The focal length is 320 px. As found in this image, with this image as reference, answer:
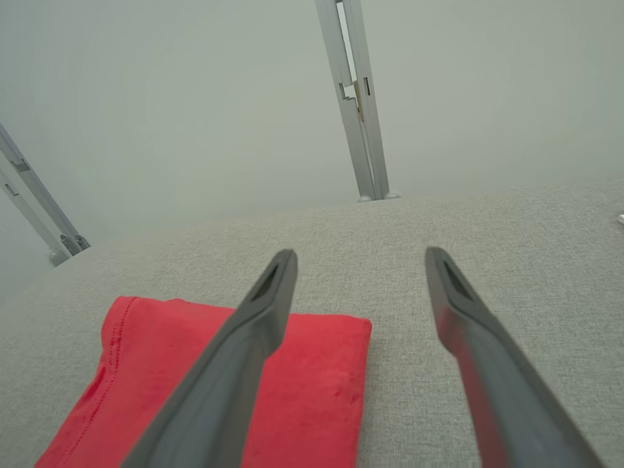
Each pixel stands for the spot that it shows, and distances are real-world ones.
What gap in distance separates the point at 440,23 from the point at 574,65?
0.259 meters

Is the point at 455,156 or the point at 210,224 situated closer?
the point at 210,224

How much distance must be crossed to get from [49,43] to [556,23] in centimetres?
110.0

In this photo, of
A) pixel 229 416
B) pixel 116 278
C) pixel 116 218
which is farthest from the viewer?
pixel 116 218

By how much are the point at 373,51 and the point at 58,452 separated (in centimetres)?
70.5

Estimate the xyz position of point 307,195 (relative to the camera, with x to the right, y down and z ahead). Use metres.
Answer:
(-0.012, -0.100, 0.833)

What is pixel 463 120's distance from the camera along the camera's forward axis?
631 millimetres

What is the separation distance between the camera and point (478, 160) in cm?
66.1

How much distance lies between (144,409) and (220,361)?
192 millimetres

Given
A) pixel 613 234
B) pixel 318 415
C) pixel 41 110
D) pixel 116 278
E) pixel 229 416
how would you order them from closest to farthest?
pixel 229 416
pixel 318 415
pixel 613 234
pixel 116 278
pixel 41 110

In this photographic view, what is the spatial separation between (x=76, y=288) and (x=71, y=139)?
2.200 feet

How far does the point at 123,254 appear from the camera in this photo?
53.7 centimetres

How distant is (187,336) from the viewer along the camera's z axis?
9.32 inches

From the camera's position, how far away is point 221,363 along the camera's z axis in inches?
2.79

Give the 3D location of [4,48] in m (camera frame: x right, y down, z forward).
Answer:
(-0.774, -0.467, 0.835)

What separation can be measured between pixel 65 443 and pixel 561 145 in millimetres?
835

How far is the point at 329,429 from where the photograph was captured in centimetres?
18.0

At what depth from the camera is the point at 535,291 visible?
0.782 feet

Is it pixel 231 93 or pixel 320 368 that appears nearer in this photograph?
pixel 320 368

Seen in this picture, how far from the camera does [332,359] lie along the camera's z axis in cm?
20.7

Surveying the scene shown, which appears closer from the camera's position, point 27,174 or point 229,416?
point 229,416

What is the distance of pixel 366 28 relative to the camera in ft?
1.968

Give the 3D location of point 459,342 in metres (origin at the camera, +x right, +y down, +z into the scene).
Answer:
(0.036, 0.027, 0.076)
